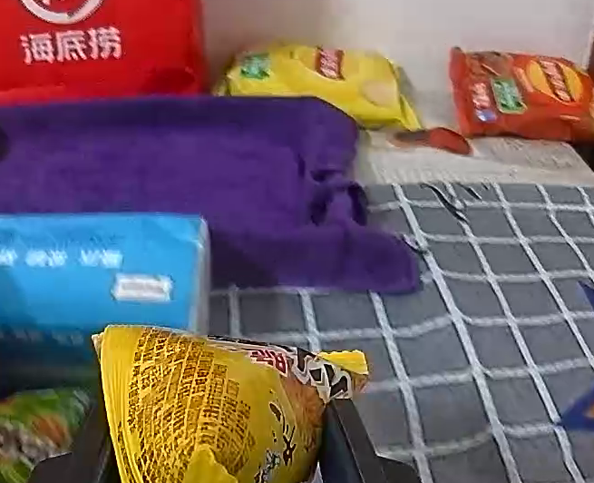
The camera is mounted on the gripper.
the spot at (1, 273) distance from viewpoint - 249 mm.
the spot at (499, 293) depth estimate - 342 mm.
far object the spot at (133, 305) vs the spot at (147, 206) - The spot at (147, 206).
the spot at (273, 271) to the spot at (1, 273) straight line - 156 mm.
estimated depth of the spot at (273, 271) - 333 mm.
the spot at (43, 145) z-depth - 467 mm.
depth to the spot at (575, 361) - 297 mm.
